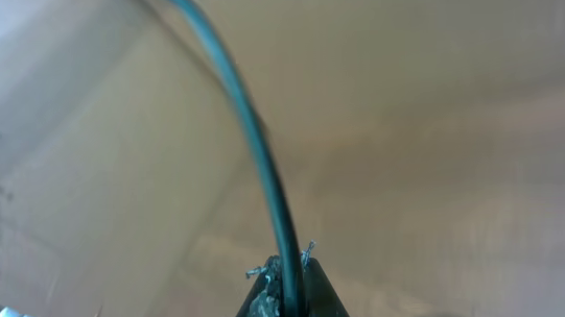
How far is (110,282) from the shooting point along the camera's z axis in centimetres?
88.3

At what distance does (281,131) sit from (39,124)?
62.1cm

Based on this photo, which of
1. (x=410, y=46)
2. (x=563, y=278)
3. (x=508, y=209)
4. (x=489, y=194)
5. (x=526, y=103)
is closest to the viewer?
(x=563, y=278)

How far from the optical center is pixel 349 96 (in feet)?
2.543

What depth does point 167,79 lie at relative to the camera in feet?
3.133

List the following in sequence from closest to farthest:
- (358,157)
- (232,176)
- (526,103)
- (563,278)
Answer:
(563,278) → (526,103) → (358,157) → (232,176)

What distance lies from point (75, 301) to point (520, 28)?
3.484 feet

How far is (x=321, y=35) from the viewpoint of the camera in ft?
2.194

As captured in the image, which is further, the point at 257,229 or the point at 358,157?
the point at 257,229

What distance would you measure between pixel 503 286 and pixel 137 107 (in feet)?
2.884

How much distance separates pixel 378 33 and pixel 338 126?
295 millimetres

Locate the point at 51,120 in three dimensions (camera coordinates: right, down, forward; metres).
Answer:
(-0.530, -0.088, 0.801)

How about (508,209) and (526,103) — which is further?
(526,103)

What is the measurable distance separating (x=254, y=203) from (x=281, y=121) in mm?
273

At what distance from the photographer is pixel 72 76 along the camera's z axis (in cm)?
81.9

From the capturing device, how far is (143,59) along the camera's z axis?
0.912 metres

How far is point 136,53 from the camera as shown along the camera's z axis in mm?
900

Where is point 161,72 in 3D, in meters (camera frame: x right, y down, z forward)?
(-0.332, -0.238, 0.943)

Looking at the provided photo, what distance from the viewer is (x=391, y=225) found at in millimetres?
545

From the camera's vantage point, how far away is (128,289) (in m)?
0.907

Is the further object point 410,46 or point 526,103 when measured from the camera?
point 410,46

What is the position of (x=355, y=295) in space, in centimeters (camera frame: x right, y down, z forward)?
(11.1, 20.7, 51.0)
